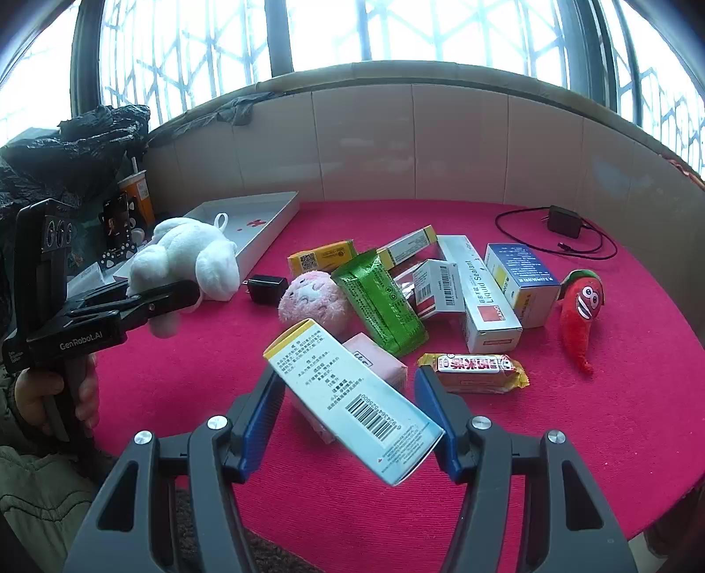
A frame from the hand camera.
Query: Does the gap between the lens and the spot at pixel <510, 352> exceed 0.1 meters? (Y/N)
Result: Y
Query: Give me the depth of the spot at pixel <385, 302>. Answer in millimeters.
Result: Close to 227 millimeters.
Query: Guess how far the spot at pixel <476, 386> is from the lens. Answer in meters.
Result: It's 0.179 meters away.
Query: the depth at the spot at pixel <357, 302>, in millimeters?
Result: Its depth is about 224 millimeters.
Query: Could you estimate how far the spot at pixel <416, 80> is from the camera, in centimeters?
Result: I'd say 41.2 centimeters.
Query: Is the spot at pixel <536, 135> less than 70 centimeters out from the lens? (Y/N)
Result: Y
